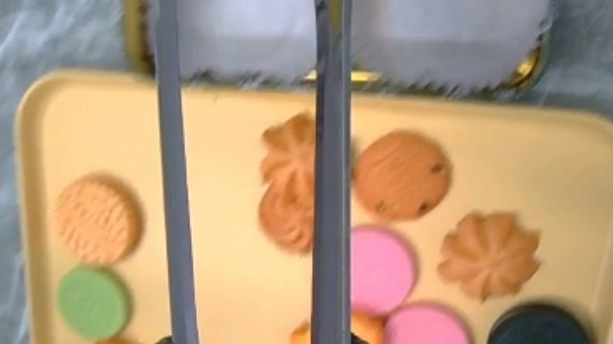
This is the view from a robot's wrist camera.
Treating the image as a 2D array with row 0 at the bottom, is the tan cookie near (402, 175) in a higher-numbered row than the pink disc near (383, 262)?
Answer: Yes
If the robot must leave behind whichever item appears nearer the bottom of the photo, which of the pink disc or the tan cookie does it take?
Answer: The tan cookie
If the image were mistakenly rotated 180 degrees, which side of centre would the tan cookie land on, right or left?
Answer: Left
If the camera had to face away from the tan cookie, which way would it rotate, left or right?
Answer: Left
